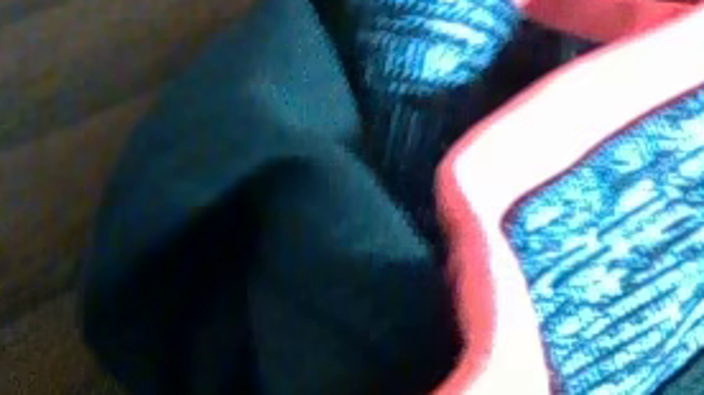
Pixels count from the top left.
What is the Euclidean distance between the spot at pixel 243,8 and the spot at pixel 667,235? [centimetres] A rough figure will do.
Roughly 6 cm

The spot at pixel 67,245 — depth? [centimetres] A rough figure will do.
Roughly 10 cm

Would you say the spot at pixel 113,289 lies more than 20 cm from where the camera is? Write 1 for yes and 0 for no.
0

Camera distance of the spot at pixel 667,235? [centimetres] A rough figure will do.
Roughly 10 cm

What is the distance between the camera and the spot at pixel 90,345? [centimetres] A rough figure will do.
Roughly 9 cm

For this image, is the spot at pixel 243,8 less than 20 cm away from the camera? Write 1 for yes and 0 for no.
1

depth of the spot at pixel 139,80
[centimetres] A rough figure will do.
Roughly 11 cm

